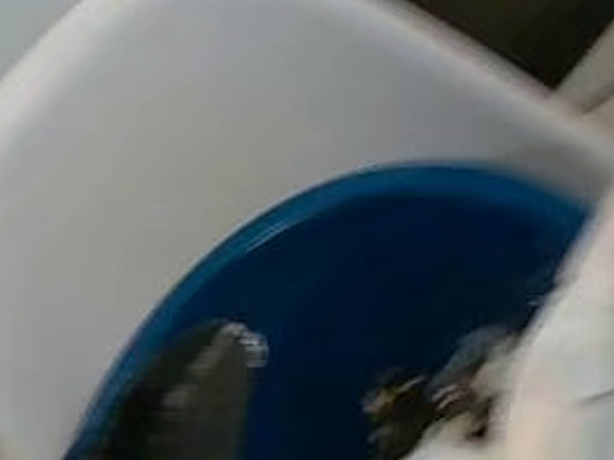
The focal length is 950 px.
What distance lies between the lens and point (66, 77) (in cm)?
47.7

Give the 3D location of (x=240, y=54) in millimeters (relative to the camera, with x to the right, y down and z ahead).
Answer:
(-31, -86, 466)

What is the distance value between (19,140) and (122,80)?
58 millimetres

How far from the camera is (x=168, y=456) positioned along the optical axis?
84mm

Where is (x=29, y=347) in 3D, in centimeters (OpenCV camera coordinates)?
(-13.8, 5.9, 49.3)

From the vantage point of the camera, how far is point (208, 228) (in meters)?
0.491

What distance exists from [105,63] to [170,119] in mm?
40

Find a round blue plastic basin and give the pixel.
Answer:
[319,351]

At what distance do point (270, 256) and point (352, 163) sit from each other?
7.6cm

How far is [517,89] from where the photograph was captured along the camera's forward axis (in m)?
0.428

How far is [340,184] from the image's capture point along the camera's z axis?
400 mm

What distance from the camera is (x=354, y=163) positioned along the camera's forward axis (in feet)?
1.554

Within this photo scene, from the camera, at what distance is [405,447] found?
1.427ft

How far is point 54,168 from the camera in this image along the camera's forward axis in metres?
0.484
